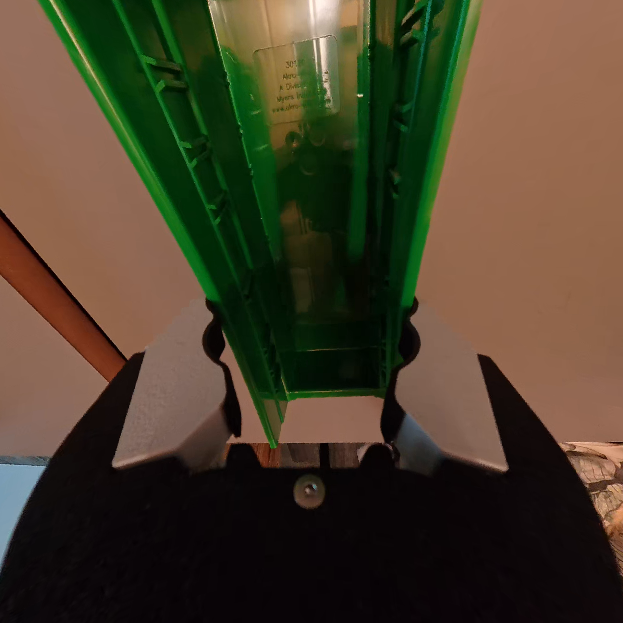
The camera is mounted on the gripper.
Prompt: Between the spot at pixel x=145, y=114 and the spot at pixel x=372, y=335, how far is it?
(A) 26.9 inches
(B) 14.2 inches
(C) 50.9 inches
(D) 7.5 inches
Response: (D)

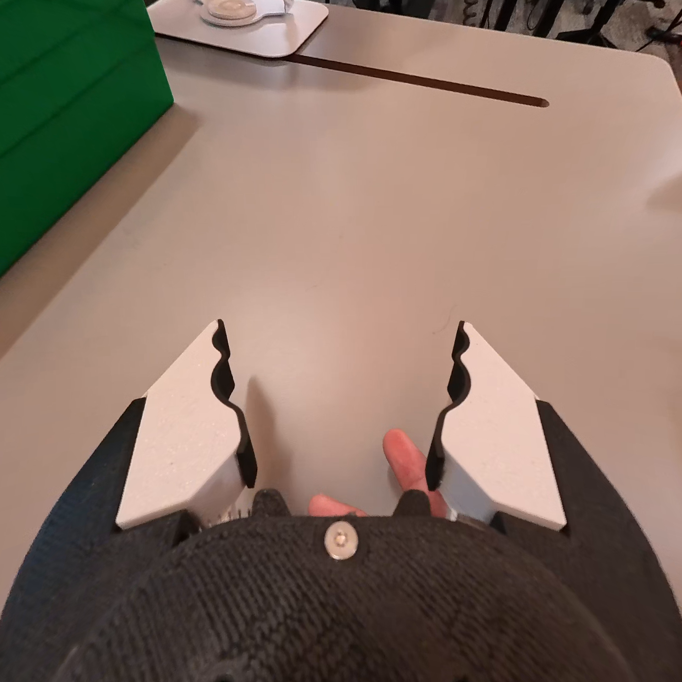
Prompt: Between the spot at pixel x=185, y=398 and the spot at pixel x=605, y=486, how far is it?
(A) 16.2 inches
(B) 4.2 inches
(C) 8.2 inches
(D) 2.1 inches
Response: (B)

